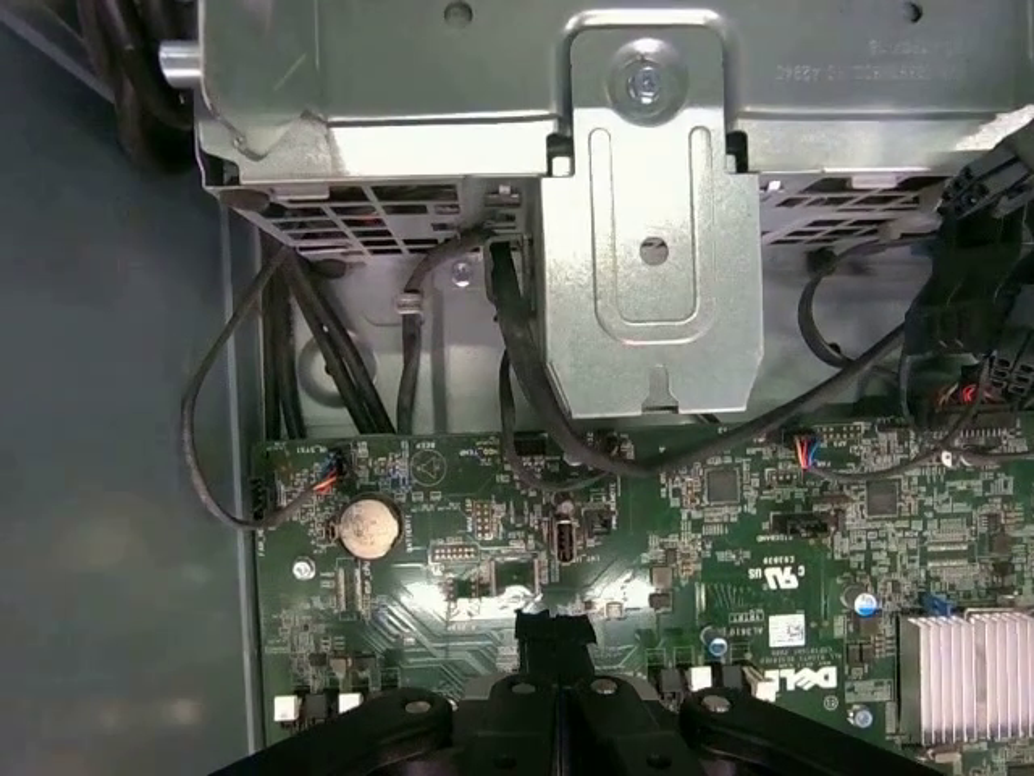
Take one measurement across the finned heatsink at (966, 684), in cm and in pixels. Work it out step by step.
Real size ≈ 4.4 cm
Edges: (966, 618), (966, 741)
Size in pixels = 741 − 618 = 123 px
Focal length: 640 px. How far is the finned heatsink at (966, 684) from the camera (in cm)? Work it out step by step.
Depth = focal length × real size / size in pixels = 640 × 4.4 / 123 = 22.9 cm
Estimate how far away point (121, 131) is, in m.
0.14
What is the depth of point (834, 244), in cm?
23.1
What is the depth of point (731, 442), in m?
0.22
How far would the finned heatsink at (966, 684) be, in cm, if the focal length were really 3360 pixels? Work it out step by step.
Depth = focal length × real size / size in pixels = 3360 × 4.4 / 123 = 120.2 cm
